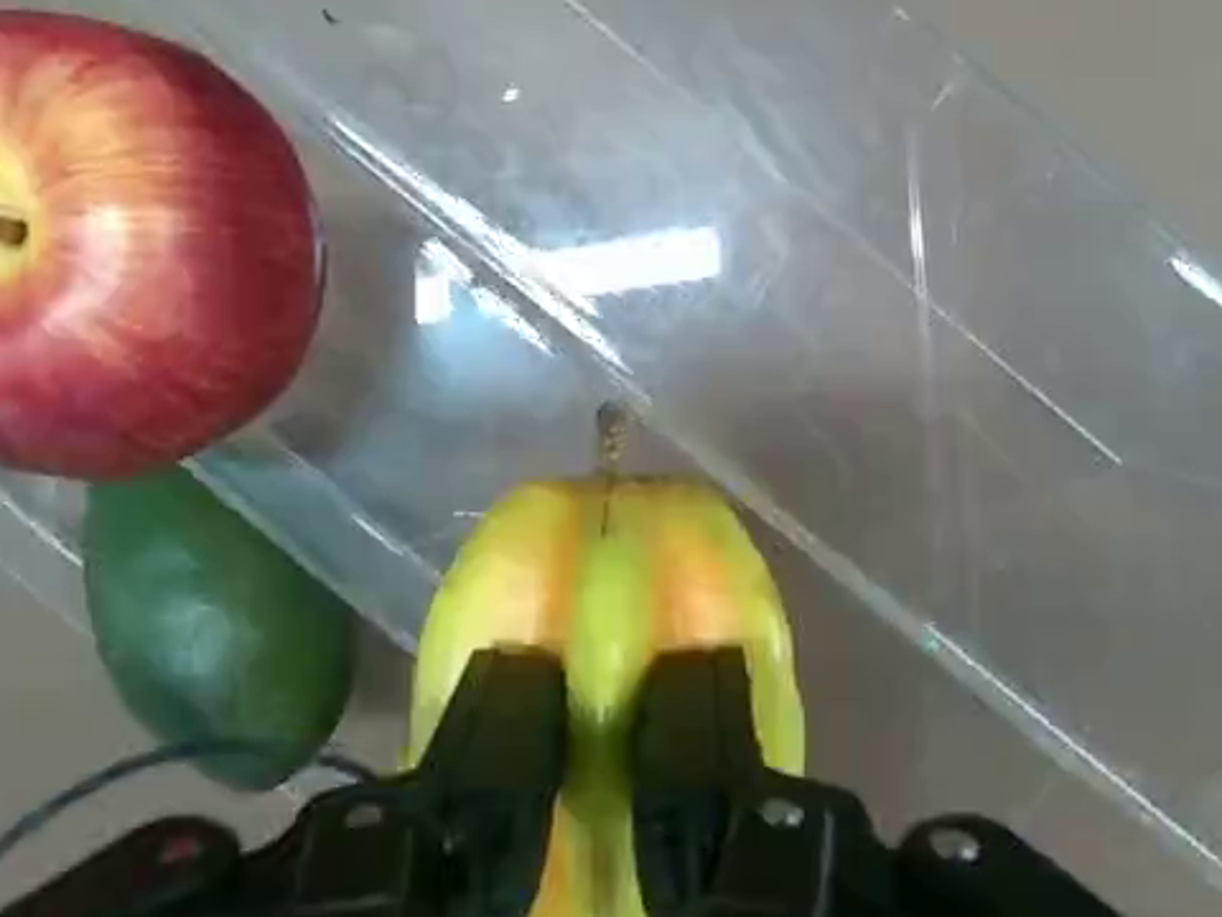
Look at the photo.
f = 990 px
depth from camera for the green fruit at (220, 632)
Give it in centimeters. 22.6 centimetres
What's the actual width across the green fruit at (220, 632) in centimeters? 5.1 centimetres
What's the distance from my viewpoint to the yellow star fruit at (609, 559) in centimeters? 14.8 centimetres
